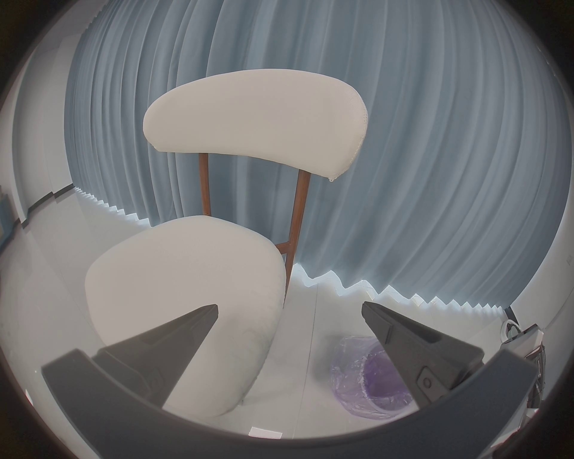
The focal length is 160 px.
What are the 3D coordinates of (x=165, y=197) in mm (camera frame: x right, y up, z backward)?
(-650, 173, -687)

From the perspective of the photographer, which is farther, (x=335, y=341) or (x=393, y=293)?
(x=393, y=293)

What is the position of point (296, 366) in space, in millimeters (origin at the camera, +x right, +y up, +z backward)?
(37, -515, -471)

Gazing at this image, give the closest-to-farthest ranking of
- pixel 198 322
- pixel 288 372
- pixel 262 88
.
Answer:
pixel 198 322 < pixel 262 88 < pixel 288 372

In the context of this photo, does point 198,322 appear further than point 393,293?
No

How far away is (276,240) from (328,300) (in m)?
0.421

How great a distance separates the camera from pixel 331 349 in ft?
1.776

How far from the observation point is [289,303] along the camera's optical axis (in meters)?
0.707

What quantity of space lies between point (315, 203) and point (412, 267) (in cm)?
66.0

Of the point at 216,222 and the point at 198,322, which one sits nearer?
the point at 198,322

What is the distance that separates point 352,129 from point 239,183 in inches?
18.56

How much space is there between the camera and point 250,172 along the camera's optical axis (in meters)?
0.528

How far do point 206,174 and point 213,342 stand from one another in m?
0.384

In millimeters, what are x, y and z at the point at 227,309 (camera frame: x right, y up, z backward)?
(-87, -117, -205)

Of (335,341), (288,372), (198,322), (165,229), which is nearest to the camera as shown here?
(198,322)

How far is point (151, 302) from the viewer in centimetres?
19.4

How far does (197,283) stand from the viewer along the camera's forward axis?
0.783ft

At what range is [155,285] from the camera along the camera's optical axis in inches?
8.66

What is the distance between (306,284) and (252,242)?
0.591m

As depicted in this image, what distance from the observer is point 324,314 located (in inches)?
26.88

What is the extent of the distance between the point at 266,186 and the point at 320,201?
21.9cm

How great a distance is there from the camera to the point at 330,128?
195 mm

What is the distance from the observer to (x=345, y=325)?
64.5cm
